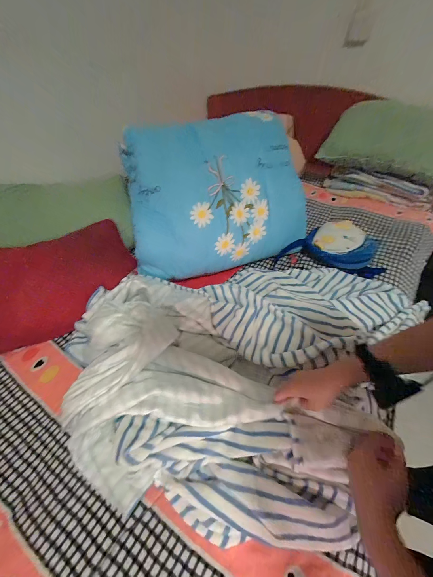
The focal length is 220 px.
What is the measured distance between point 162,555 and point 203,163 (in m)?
0.948

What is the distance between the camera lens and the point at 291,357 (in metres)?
0.536

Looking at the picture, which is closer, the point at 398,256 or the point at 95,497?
the point at 95,497

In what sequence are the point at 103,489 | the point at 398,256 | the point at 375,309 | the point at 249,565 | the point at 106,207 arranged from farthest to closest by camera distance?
the point at 106,207 → the point at 398,256 → the point at 375,309 → the point at 103,489 → the point at 249,565

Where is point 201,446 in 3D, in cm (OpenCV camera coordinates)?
(-3.1, 33.5, 47.0)

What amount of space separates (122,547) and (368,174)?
4.934 feet

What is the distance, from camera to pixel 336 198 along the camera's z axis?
1.189 m

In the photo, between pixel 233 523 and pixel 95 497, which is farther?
pixel 95 497

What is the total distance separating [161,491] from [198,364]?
271 mm

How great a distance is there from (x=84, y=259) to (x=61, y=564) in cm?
79.2

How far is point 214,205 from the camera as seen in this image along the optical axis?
0.704 metres

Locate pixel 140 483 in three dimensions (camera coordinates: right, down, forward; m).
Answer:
(-0.166, 0.423, 0.481)

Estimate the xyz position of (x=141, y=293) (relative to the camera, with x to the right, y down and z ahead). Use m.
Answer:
(-0.248, 0.018, 0.735)

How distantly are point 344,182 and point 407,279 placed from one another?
600 millimetres

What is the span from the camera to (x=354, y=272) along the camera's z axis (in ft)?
2.687

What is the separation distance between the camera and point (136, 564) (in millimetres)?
414

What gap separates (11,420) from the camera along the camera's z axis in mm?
589

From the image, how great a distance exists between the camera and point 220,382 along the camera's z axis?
20.80 inches

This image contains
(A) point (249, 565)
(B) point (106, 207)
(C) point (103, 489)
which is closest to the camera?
(A) point (249, 565)

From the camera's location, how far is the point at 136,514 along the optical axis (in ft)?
1.524

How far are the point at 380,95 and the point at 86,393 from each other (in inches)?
60.07

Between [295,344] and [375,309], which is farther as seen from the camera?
[375,309]

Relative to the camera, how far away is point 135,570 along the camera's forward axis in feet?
1.342
